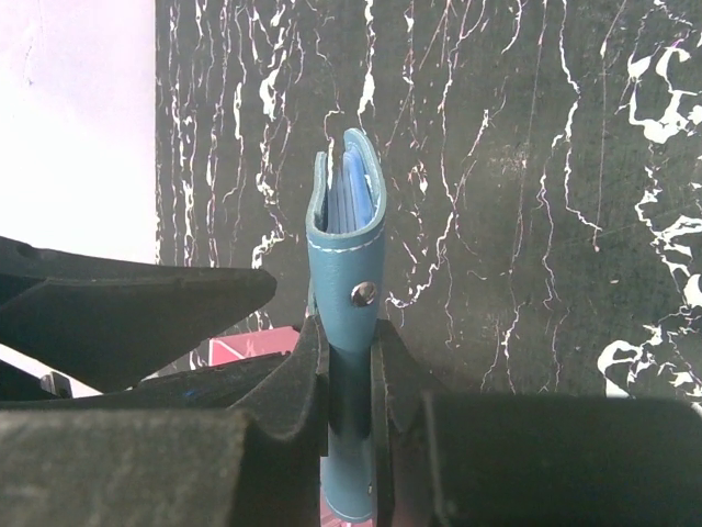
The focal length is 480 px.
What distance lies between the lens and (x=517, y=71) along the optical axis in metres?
0.25

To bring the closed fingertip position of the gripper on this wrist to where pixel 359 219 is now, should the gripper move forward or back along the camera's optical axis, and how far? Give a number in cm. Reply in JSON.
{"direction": "back", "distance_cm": 3.7}

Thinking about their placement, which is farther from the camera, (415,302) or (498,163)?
(415,302)

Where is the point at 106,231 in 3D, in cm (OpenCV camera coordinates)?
(-32.6, -4.3, 64.1)

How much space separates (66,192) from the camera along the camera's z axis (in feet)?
1.98

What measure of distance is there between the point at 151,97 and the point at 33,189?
182 mm

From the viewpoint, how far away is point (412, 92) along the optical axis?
0.31 metres

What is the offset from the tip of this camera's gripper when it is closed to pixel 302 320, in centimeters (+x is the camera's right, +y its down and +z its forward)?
(-3.7, 2.9, 25.9)

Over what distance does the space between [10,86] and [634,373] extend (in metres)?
0.67

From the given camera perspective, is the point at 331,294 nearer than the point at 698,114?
Yes

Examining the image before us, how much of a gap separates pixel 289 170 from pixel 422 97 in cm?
14.9

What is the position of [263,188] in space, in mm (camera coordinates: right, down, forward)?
(-80, -69, 439)

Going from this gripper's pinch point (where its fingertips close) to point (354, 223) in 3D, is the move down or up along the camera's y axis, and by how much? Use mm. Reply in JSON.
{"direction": "up", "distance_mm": 29}

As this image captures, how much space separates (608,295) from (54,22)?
2.156 feet

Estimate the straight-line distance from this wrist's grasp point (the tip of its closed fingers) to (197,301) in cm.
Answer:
5.6

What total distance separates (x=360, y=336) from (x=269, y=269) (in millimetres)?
335

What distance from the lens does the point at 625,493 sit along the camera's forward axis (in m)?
0.03

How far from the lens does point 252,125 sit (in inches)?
17.49

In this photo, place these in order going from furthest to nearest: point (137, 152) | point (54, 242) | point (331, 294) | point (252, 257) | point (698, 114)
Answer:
point (137, 152) > point (54, 242) > point (252, 257) > point (698, 114) > point (331, 294)

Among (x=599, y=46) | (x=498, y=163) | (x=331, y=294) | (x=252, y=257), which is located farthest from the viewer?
(x=252, y=257)

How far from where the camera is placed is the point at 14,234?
0.57m

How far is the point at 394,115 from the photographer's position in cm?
31.8

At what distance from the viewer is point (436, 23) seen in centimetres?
28.9

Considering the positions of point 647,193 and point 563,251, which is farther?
point 563,251

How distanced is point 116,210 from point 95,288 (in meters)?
0.56

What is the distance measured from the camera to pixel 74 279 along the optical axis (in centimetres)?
14.5

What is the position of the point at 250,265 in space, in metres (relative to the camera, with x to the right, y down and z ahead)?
(-0.097, 0.002, 0.465)
